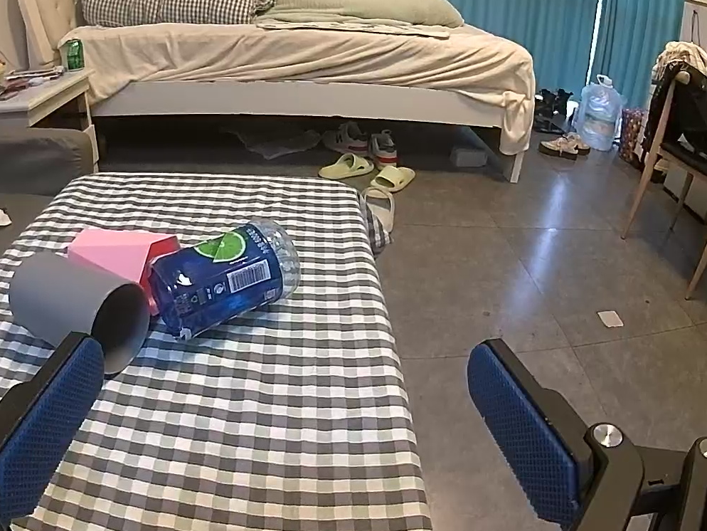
Prompt: If the image were cropped to keep only x >= width / 2, would the blue-labelled plastic bottle seen at x=230, y=274 be cut out?
Response: Yes

Prompt: To slide the checked cloth seen at x=235, y=499 toward the centre of the photo, which side of it should you push on, left or right?
Response: Left

